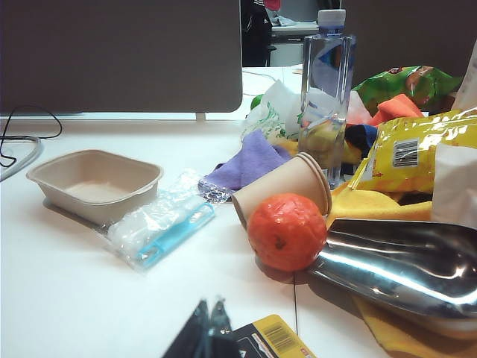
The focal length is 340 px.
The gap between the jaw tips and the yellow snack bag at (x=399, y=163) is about 0.352 m.
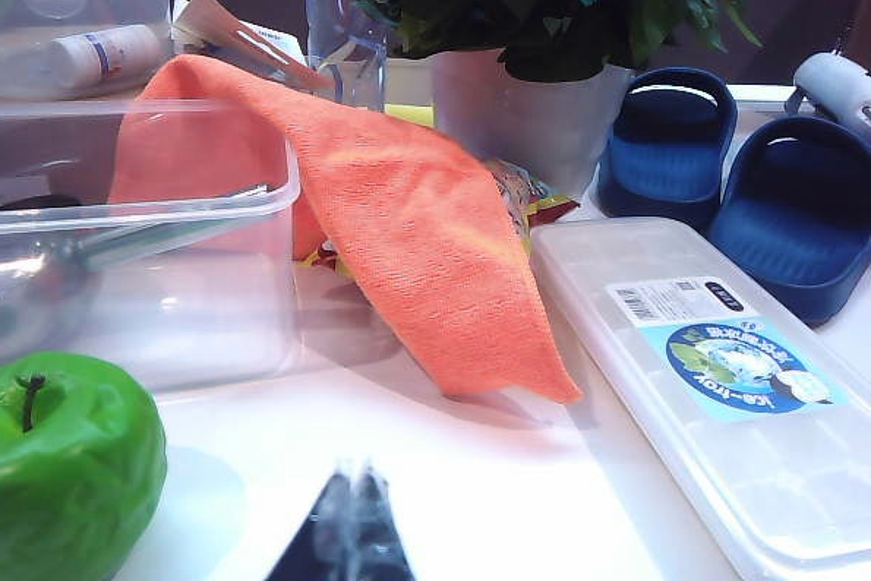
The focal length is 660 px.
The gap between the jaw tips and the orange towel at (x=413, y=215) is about 0.240 m.
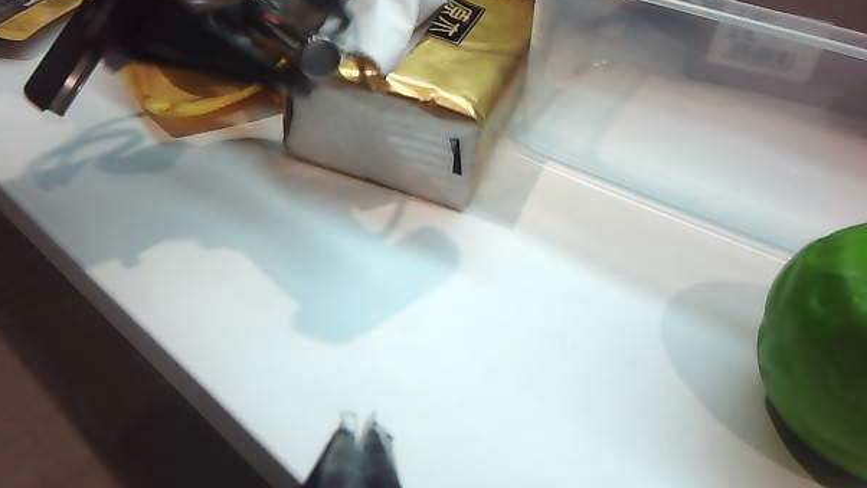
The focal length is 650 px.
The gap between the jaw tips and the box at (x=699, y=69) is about 0.237 m.
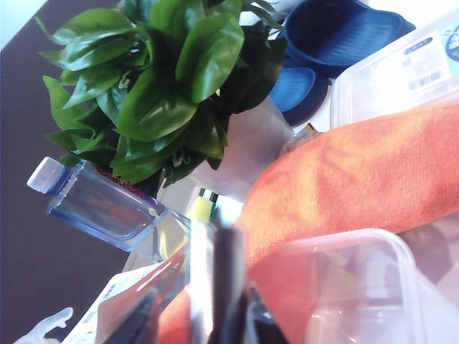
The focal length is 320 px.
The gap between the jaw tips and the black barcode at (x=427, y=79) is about 0.282 m.
